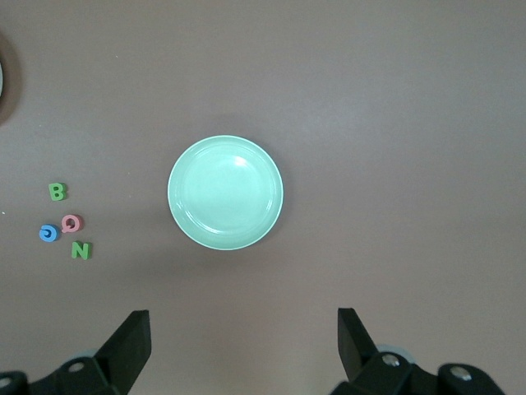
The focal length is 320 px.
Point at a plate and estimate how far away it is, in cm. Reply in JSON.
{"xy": [225, 184], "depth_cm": 56.6}
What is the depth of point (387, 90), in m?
0.544
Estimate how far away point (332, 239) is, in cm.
57.9
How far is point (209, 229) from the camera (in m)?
0.574
